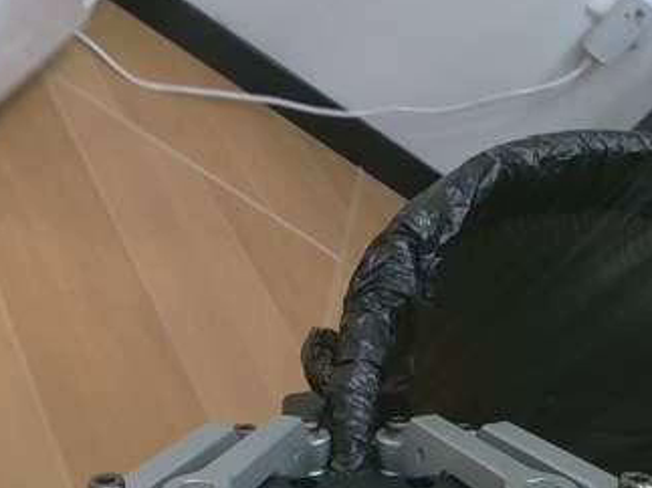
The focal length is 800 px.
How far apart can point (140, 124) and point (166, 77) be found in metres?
0.126

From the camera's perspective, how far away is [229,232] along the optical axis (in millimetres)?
843

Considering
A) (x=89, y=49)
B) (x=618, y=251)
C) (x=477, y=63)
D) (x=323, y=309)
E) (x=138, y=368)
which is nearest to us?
(x=618, y=251)

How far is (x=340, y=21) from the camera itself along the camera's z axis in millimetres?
1013

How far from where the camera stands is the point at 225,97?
1034 millimetres

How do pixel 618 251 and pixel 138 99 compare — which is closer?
pixel 618 251

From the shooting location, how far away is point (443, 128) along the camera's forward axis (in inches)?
42.20

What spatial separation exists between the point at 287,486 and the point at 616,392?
135 millimetres

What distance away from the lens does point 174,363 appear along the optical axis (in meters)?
0.672

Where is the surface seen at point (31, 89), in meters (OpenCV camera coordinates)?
(-0.307, -0.160, 0.815)

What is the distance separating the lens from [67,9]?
73.8 cm

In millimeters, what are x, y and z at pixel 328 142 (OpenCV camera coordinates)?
(2, -141, 1098)

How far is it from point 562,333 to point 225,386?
1.537 feet

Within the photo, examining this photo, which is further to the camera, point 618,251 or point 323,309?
point 323,309

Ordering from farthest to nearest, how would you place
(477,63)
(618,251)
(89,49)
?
(477,63) > (89,49) > (618,251)

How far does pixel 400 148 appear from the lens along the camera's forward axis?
1.094 m

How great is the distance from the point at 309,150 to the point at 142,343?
18.73 inches

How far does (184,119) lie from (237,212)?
0.152m

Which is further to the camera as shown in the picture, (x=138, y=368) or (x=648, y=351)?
(x=138, y=368)

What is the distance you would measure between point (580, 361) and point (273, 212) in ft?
2.227

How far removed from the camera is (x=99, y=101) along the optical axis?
87.0 cm

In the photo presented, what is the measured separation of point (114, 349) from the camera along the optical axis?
0.644 metres

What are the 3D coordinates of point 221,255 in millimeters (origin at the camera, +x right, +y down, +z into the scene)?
(-107, 11, 809)
